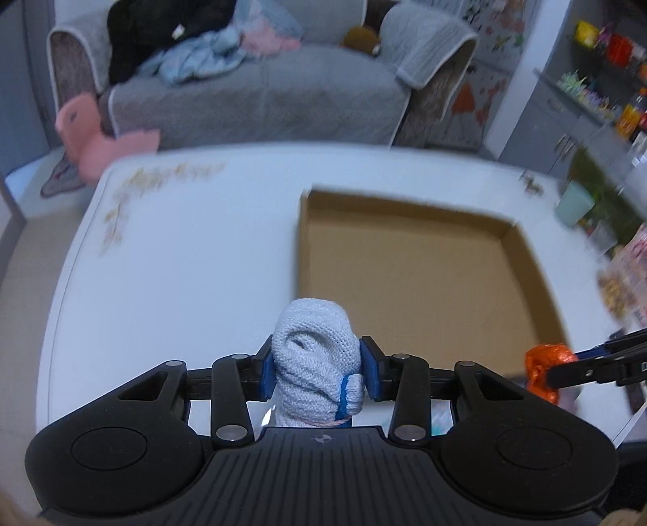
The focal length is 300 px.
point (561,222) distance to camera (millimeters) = 519
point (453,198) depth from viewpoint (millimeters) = 465
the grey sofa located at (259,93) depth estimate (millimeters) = 756
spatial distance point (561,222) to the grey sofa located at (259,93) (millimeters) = 865
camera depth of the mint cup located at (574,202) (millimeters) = 470
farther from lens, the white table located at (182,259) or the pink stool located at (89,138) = pink stool
